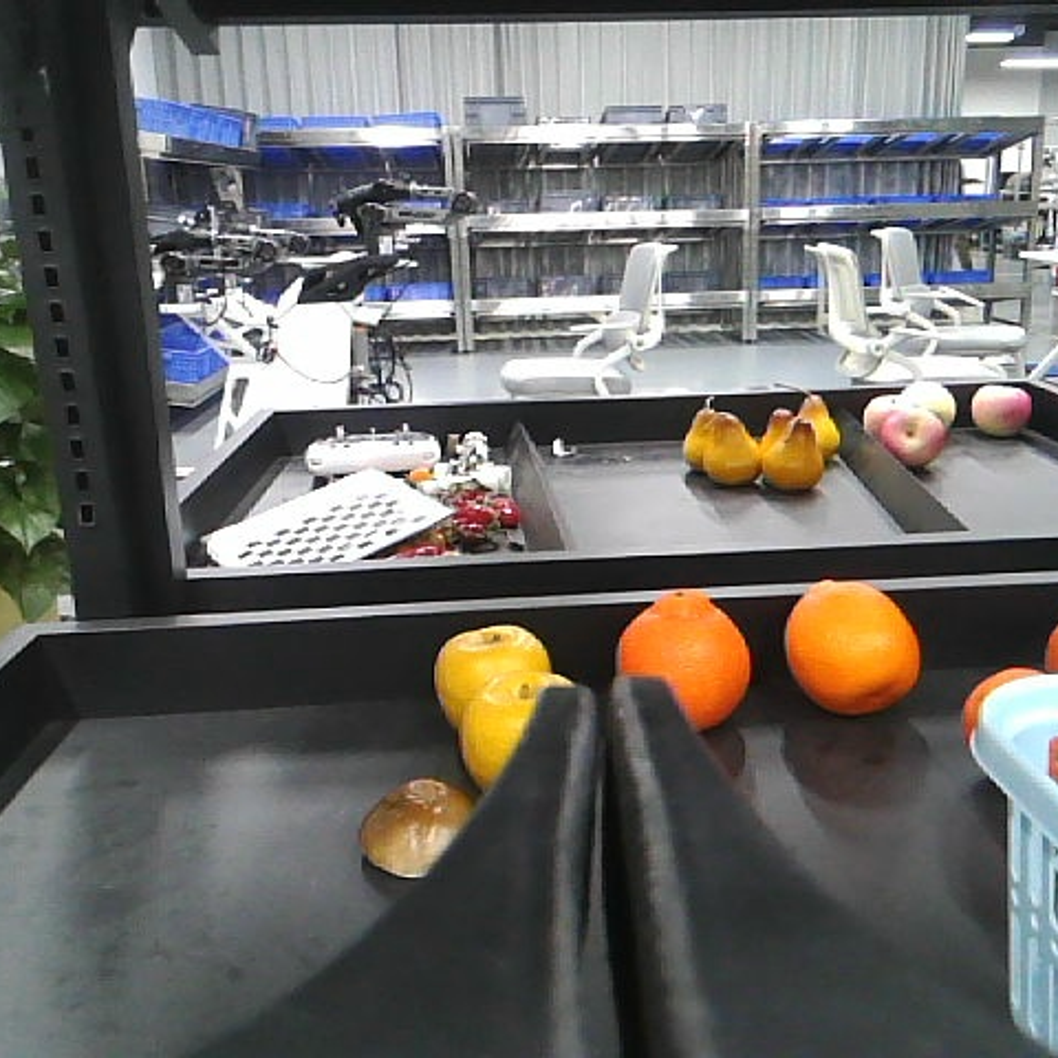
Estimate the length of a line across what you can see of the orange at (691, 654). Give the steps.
Actual span ~ 9.0 cm
Edges: (637, 615), (744, 692)
Apparent span = sqrt((744 - 637)**2 + (692 - 615)**2) = 132 px
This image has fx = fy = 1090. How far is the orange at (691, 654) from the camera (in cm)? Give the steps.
Depth = focal length * actual span / apparent span = 1090 * 9.0 / 132 = 74.3 cm
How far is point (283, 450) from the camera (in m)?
1.50
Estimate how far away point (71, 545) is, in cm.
78.7
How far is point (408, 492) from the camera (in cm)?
115.8
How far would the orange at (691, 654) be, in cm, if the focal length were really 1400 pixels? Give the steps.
Depth = focal length * actual span / apparent span = 1400 * 9.0 / 132 = 95.5 cm
